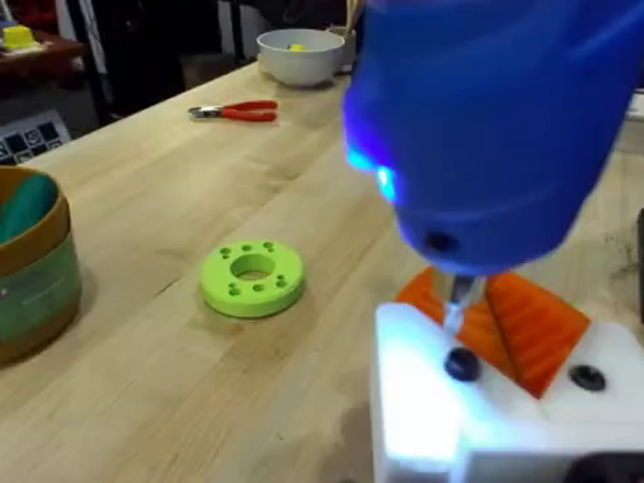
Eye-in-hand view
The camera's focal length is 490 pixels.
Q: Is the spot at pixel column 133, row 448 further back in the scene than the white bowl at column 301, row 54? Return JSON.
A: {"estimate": false}
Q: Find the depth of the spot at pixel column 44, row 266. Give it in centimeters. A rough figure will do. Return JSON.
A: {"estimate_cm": 35}
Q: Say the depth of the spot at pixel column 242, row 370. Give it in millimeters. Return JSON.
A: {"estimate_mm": 361}
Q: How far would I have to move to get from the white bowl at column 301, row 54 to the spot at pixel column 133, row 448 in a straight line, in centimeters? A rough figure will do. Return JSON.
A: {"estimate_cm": 66}
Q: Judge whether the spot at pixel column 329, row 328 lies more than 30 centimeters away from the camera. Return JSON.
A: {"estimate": true}
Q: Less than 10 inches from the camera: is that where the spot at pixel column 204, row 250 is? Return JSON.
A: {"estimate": false}
